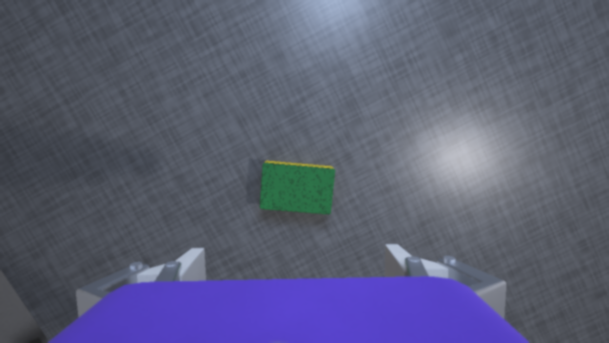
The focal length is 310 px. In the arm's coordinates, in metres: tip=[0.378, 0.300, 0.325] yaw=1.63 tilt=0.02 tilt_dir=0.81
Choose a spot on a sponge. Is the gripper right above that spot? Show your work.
Sponge: at (297, 187)
Going straight down, the gripper lands at: (297, 183)
Error right in the image ≈ -0.001 m
Error up in the image ≈ -0.006 m
Image right, in the arm's axes = (cos(yaw), sin(yaw)) = (cos(1.63), sin(1.63)) = (-0.059, 0.998)
Image up, in the arm's axes = (-sin(yaw), cos(yaw)) = (-0.998, -0.059)
Move = error right × image right + error up × image up = -0.001 × (-0.059, 0.998) + (-0.006) × (-0.998, -0.059) = (0.006, -0.001) m
Target = tip + move = (0.378, 0.300) + (0.006, -0.001) = (0.384, 0.299) m
Length of the move = √(0.006² + (-0.001)²) = 0.006 m
Lined up (within 0.02 m)? 0.006 < 0.02, so yes
